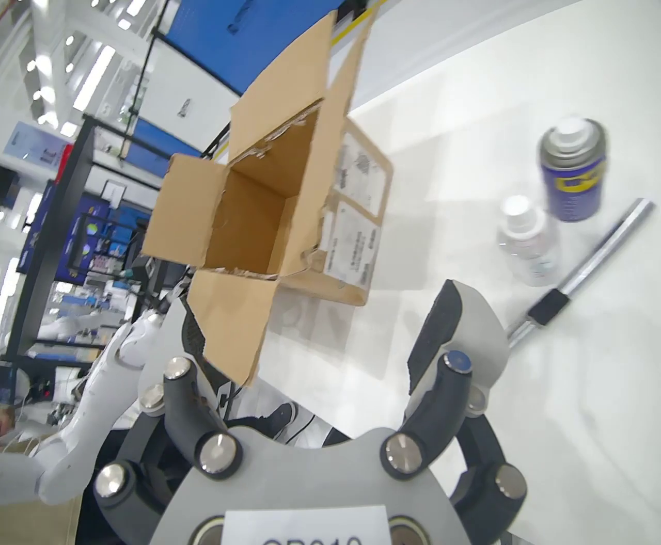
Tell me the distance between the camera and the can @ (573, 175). 170 millimetres
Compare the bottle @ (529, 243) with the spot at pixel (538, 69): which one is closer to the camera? The bottle @ (529, 243)
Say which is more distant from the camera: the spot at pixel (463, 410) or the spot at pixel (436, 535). The spot at pixel (463, 410)
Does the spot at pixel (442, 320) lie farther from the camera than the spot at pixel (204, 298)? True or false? False
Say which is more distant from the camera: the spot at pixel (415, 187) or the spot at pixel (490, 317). The spot at pixel (415, 187)
